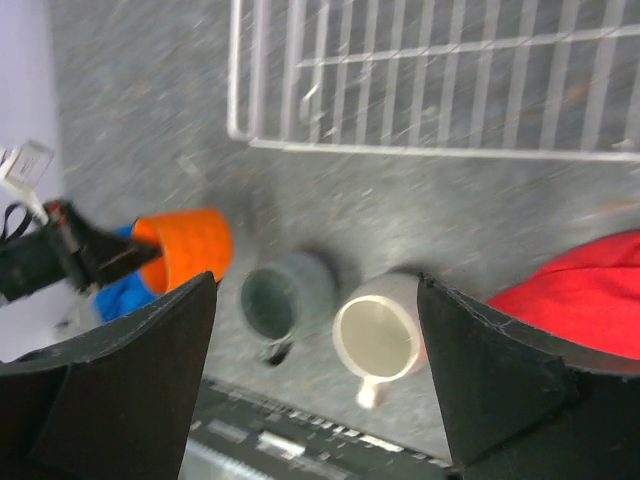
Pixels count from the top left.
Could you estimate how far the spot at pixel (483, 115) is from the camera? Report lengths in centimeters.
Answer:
35.9cm
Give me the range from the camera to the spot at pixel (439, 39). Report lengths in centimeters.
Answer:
37.0cm
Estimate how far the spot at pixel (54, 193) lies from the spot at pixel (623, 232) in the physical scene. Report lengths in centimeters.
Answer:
91.2cm
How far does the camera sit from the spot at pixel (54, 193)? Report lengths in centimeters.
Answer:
77.7cm
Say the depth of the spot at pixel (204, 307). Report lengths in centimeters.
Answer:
13.2cm
